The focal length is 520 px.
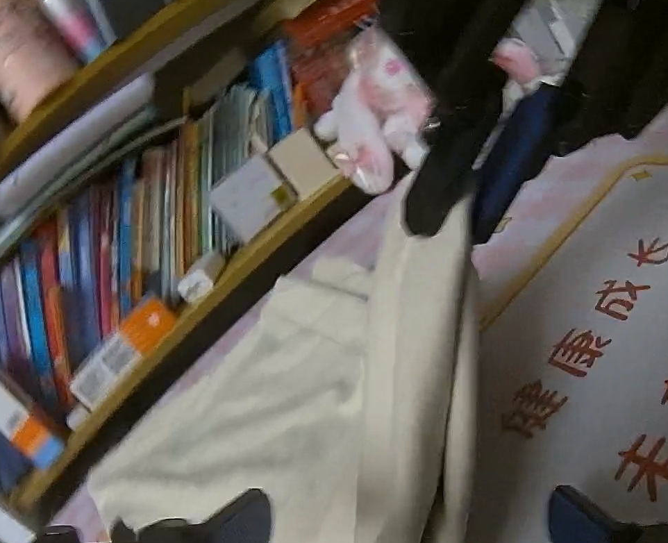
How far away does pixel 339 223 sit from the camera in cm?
62.6

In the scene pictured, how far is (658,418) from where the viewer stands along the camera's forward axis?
6.20 inches

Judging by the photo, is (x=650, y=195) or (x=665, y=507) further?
(x=650, y=195)

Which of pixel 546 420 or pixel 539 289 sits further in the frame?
pixel 539 289

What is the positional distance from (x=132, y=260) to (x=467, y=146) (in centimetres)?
52.6

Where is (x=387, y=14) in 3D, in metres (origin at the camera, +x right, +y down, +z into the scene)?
(0.010, -0.062, 0.113)

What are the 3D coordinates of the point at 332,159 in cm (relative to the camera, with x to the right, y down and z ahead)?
(-0.4, -13.5, 61.7)

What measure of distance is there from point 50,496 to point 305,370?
1.484 ft

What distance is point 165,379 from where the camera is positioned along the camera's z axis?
1.849 feet

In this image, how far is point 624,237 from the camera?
25.6 centimetres

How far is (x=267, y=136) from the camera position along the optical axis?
633 millimetres

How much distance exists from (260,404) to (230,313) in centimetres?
28.0

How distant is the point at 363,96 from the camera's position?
534mm

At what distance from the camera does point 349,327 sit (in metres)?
0.313

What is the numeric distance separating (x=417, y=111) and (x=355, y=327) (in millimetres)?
299

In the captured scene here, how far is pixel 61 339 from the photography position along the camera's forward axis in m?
0.558

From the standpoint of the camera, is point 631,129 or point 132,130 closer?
point 631,129

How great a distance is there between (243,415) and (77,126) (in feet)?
1.115

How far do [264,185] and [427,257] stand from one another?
48.7cm

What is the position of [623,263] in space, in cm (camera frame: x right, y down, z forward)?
(14.7, -0.9, 23.9)

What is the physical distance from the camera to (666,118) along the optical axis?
0.337m

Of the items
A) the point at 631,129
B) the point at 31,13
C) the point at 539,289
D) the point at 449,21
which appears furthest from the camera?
the point at 31,13

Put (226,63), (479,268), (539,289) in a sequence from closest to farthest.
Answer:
1. (539,289)
2. (479,268)
3. (226,63)
